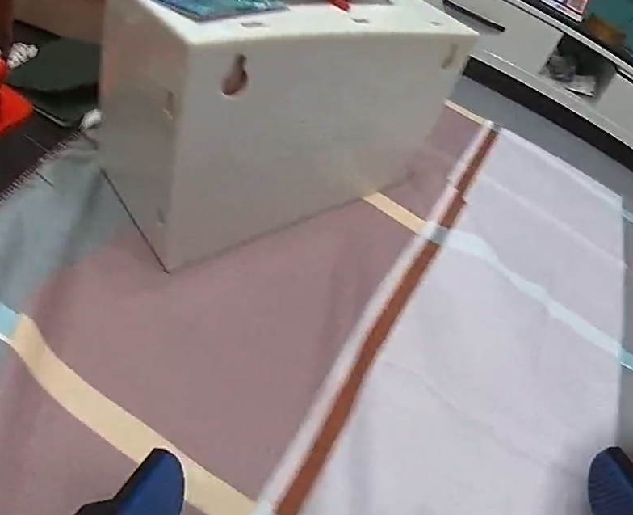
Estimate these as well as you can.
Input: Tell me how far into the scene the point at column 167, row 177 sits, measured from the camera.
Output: Close to 19.3 centimetres.
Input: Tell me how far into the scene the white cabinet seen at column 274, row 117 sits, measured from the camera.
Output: Close to 20.1 centimetres.
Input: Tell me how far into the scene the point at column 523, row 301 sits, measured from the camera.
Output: Close to 28.3 centimetres.
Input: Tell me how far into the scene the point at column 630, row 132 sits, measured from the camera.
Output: Close to 153.1 centimetres.
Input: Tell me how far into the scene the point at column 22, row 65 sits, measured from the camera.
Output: Close to 31.3 centimetres.
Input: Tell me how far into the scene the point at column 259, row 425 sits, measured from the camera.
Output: Close to 19.0 centimetres.
